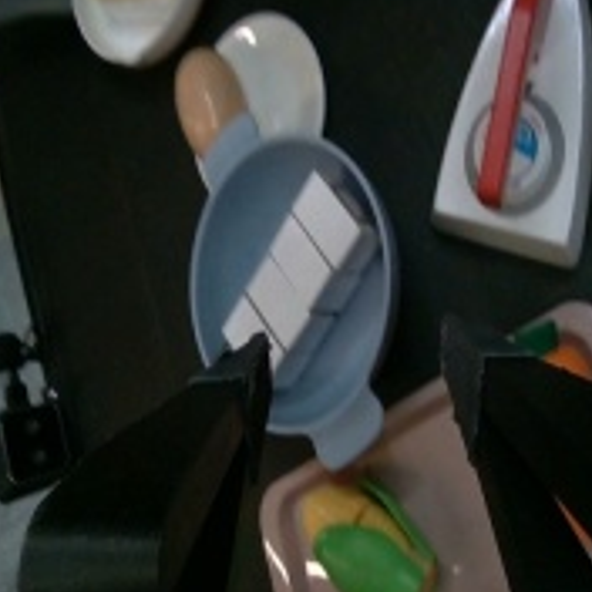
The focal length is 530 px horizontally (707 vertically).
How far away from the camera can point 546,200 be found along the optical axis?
255 mm

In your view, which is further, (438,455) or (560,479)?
(438,455)

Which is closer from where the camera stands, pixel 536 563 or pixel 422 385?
pixel 536 563

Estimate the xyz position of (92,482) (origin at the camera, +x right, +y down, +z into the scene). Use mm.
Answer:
(-31, 21, 82)

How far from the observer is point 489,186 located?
0.754 ft

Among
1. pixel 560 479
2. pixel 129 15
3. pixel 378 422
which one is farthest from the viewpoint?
pixel 129 15

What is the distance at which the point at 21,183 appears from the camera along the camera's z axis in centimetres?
48.1

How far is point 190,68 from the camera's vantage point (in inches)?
14.33

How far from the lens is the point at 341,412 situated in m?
0.255

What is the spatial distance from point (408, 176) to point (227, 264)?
119mm

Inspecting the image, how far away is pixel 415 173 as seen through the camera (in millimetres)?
314

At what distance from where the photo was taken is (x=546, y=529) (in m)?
0.107

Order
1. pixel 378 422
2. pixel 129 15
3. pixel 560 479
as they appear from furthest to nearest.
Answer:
pixel 129 15 > pixel 378 422 > pixel 560 479

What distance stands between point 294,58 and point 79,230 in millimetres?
210

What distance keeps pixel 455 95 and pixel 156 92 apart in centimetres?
23.4

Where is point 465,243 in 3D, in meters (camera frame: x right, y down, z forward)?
(0.096, -0.022, 0.294)

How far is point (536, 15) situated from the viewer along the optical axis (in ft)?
0.734

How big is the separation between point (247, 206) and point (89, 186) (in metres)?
0.178

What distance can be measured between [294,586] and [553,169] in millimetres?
223

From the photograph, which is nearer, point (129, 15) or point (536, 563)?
point (536, 563)

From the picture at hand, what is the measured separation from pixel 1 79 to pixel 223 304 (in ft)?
1.087

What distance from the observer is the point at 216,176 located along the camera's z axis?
13.05 inches

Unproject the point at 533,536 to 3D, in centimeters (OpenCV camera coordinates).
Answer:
(4.9, 3.8, 10.7)
